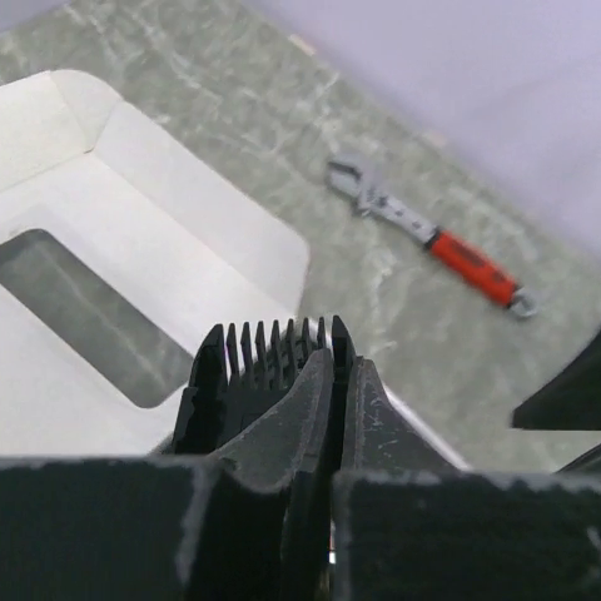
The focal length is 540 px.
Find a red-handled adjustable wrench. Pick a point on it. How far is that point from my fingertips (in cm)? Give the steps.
Where the fingertips would meet: at (348, 367), depth ≈ 14.9 cm
Red-handled adjustable wrench: at (351, 178), depth ≈ 52.9 cm
Forward = object depth - fingertip depth = 52.9 - 14.9 = 38.0 cm
Right of the fingertips ≈ -1.3 cm
Down from the fingertips ≈ -14.0 cm
Distance = sqrt(forward^2 + right^2 + down^2) = sqrt(38.0^2 + (-1.3)^2 + (-14.0)^2) = 40.5 cm
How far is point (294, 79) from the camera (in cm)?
58.0
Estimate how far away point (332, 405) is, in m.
0.105
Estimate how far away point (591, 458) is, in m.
0.268
